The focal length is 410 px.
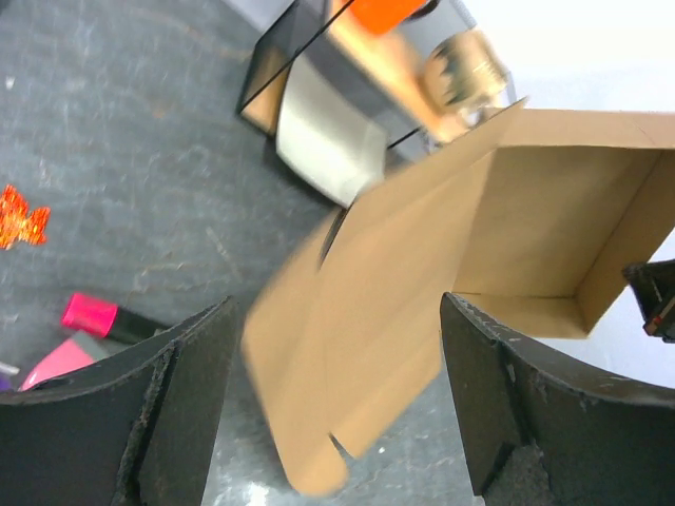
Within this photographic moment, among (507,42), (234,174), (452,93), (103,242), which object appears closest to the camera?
(103,242)

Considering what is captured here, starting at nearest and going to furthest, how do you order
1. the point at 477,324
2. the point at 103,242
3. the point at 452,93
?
the point at 477,324, the point at 103,242, the point at 452,93

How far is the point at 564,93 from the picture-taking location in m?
0.727

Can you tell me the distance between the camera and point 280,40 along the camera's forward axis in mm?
520

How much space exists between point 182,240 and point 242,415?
0.180 m

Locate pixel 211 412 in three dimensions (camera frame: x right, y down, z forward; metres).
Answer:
(-0.038, 0.045, 0.118)

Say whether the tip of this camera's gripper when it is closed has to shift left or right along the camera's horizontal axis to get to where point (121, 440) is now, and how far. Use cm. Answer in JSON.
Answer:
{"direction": "left", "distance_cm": 3.8}

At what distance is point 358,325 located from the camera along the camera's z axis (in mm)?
320

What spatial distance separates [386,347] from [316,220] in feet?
0.774

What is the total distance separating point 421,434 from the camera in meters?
0.578

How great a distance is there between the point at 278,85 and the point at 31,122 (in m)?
0.316

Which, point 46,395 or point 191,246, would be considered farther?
point 191,246

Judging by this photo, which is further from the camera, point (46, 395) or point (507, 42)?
point (507, 42)

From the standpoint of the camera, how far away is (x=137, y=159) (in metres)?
0.405

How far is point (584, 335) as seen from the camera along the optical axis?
0.502m

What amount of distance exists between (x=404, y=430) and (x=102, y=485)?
1.768 feet

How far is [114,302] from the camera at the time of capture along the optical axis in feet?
1.134

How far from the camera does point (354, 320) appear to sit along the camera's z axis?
313mm

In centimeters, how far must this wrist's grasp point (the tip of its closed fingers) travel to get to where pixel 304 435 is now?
24.7

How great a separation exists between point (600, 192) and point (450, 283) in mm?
179

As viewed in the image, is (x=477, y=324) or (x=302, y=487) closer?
(x=477, y=324)

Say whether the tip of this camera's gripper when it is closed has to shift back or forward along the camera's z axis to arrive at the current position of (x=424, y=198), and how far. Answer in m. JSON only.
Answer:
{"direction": "forward", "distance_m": 0.136}

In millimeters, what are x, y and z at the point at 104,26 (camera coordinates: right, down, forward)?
(-250, -239, 430)

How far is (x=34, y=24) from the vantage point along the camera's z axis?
0.376 metres

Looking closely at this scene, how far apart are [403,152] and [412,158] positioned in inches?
1.23

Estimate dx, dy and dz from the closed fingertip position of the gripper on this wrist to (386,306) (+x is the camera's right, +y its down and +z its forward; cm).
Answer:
(3.7, 2.4, 19.3)

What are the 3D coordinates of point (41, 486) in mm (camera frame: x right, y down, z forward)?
(-43, 33, 58)
